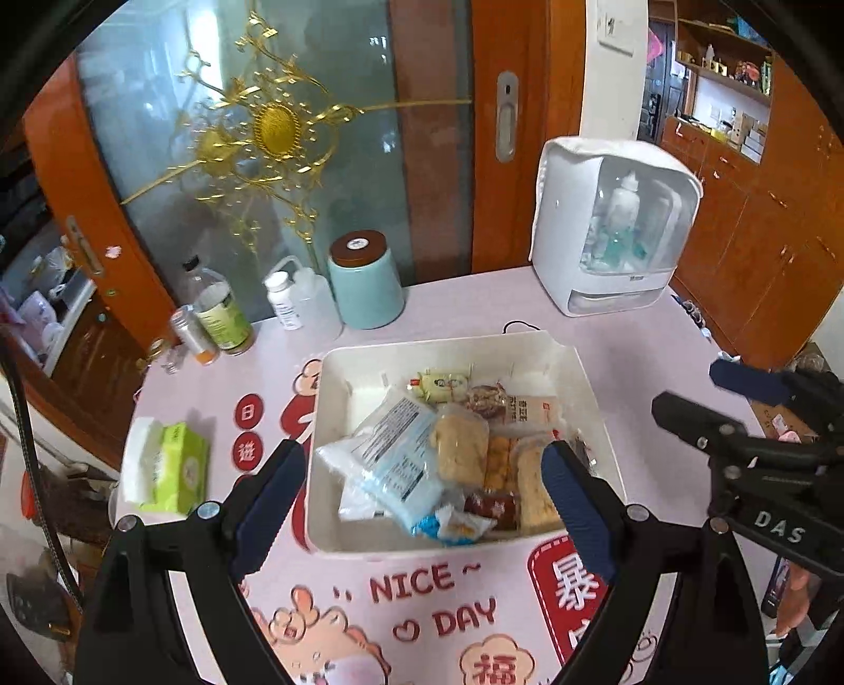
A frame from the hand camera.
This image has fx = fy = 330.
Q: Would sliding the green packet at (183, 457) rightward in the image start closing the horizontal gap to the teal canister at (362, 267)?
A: Yes.
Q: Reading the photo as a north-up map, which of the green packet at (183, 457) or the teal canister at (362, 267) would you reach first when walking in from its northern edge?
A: The teal canister.
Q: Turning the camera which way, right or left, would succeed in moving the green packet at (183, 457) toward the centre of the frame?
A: Left.
